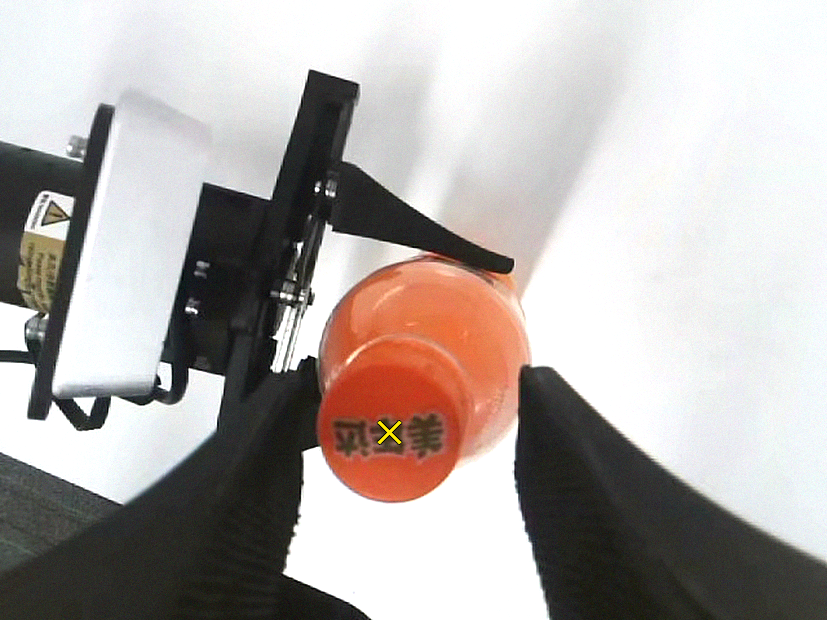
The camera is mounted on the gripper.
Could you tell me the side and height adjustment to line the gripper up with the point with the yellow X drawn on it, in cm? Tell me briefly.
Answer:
The move is 0.4cm left and 0.4cm down.
